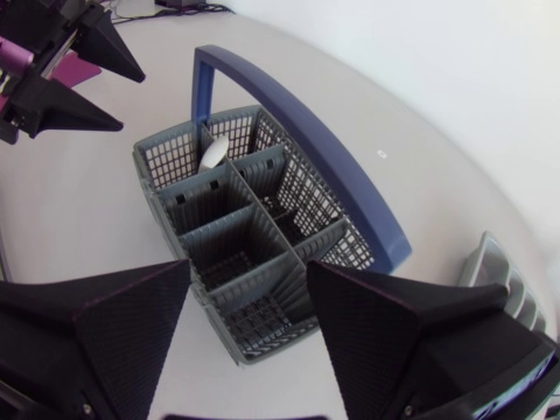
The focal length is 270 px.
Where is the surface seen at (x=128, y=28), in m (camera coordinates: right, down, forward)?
(-0.489, -0.607, 0.623)

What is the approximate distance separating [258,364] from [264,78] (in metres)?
0.267

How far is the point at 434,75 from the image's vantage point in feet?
1.722

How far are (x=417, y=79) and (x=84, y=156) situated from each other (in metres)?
0.759

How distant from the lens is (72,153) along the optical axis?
33.3cm

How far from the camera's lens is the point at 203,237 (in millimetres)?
215

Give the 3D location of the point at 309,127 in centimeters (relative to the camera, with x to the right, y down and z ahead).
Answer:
(1.5, -4.0, 12.5)

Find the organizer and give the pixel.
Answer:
(492, 278)

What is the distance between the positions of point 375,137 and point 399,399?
1.702 feet

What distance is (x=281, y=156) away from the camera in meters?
0.282

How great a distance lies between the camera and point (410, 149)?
506 millimetres

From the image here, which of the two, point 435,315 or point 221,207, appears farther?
point 221,207

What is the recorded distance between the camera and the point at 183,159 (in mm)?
278

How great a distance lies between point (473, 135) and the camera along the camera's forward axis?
0.538m

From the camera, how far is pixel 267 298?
0.281 m

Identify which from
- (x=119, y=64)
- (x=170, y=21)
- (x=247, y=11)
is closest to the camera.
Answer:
(x=119, y=64)

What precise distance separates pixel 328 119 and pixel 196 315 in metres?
0.417

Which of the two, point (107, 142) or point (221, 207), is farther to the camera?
point (107, 142)
